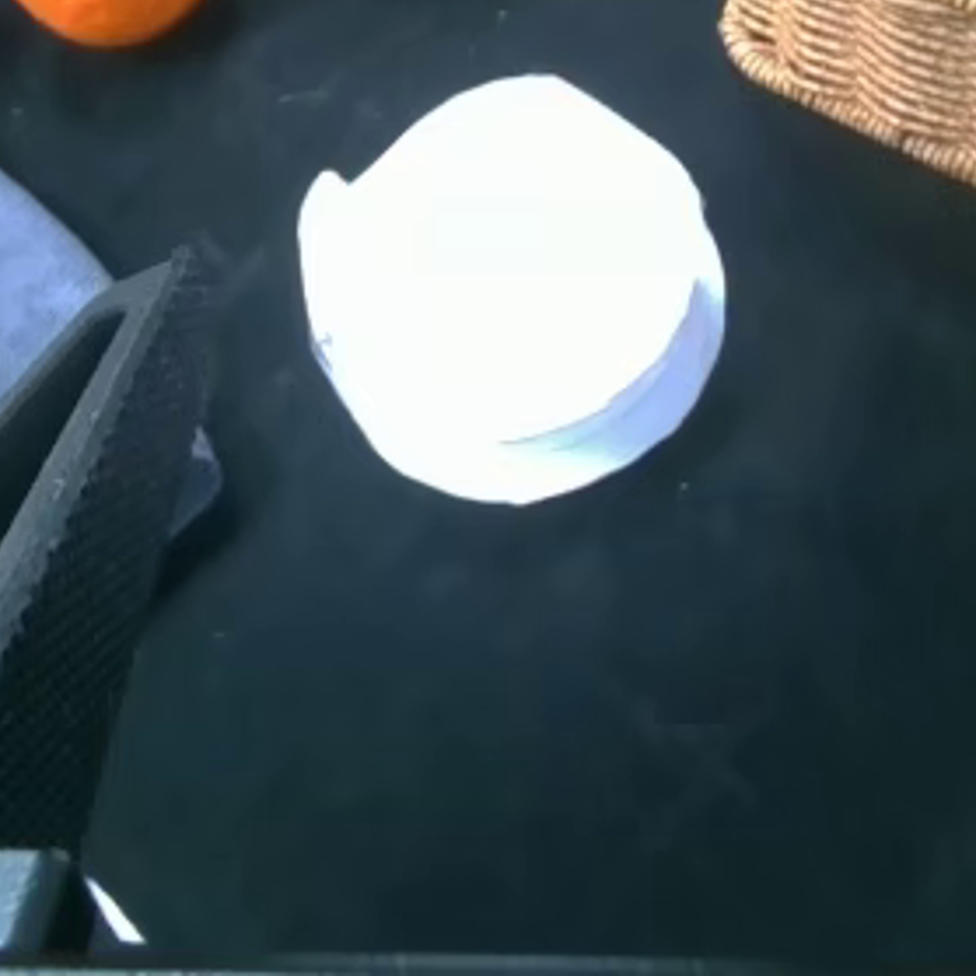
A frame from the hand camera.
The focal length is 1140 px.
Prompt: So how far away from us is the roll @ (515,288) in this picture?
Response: About 27.1 cm from the camera.

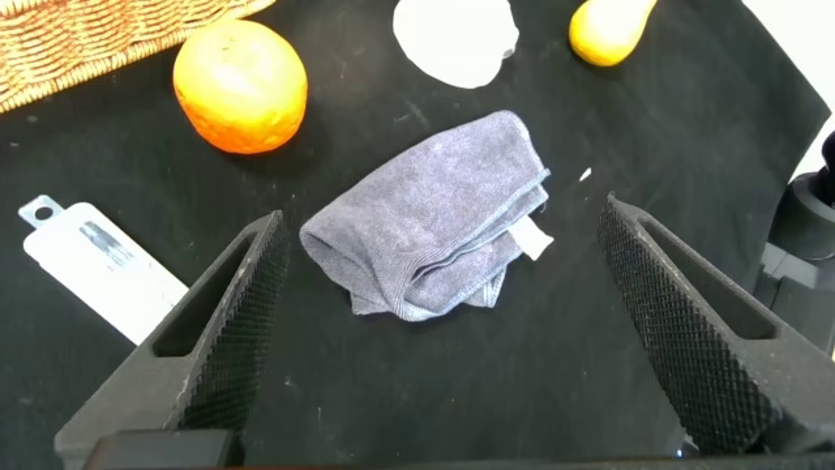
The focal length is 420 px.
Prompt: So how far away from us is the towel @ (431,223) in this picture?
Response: About 27.8 cm from the camera.

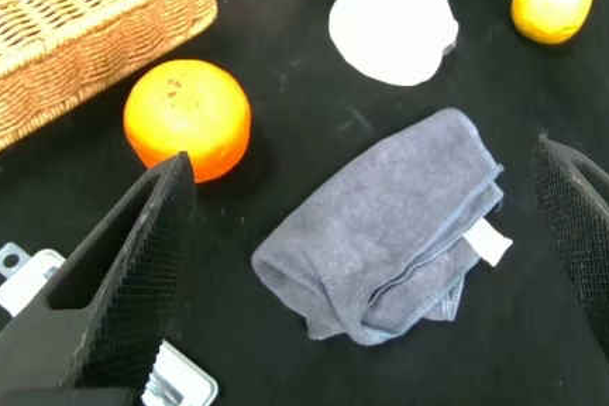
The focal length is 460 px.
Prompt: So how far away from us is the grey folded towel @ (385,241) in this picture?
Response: About 29.5 cm from the camera.

